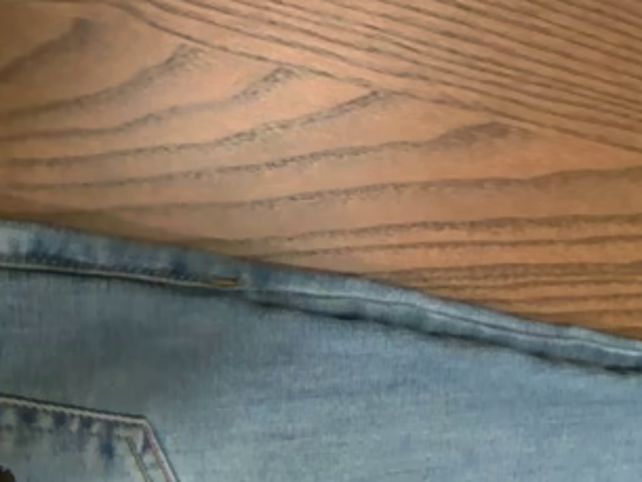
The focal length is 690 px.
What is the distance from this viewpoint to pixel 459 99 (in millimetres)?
246

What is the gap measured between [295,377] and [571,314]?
11.8 cm

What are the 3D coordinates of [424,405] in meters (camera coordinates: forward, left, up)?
(0.262, -0.040, -0.064)

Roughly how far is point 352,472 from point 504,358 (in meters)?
0.075

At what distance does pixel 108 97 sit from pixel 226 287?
7.0 centimetres

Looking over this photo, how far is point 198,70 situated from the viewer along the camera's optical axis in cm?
21.8

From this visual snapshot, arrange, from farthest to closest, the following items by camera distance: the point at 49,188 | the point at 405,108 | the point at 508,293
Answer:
the point at 508,293 > the point at 405,108 > the point at 49,188

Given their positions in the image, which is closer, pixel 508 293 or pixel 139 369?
pixel 139 369

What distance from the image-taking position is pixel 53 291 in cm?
21.6

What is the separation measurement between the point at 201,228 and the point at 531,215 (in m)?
0.126

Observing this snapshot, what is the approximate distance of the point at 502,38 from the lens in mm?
246

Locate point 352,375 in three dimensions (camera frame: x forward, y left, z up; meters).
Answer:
(0.251, -0.012, -0.050)

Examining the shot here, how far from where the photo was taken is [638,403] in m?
0.292

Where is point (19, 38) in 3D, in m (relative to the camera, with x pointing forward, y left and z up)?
(0.202, 0.086, 0.058)

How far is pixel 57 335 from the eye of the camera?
0.219 metres

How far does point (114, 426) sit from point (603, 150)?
0.209 meters

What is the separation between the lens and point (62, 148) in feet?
0.690

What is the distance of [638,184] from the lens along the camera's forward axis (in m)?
0.274

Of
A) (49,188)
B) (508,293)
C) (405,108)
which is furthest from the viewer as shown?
(508,293)

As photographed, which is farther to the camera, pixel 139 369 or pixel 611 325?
pixel 611 325

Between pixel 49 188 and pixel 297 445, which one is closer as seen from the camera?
pixel 49 188

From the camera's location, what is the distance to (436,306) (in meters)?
0.256

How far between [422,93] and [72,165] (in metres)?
0.118
